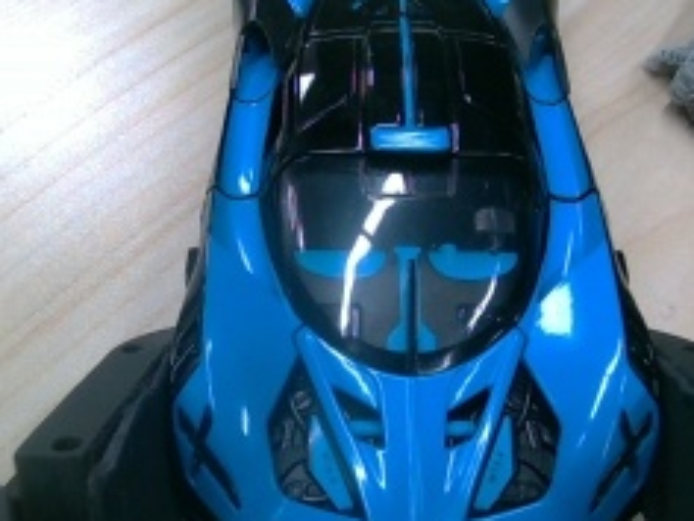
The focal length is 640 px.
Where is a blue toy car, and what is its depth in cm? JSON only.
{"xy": [416, 378], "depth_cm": 7.7}
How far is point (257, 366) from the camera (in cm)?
7.8
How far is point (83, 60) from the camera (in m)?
0.155
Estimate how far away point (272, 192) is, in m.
0.087
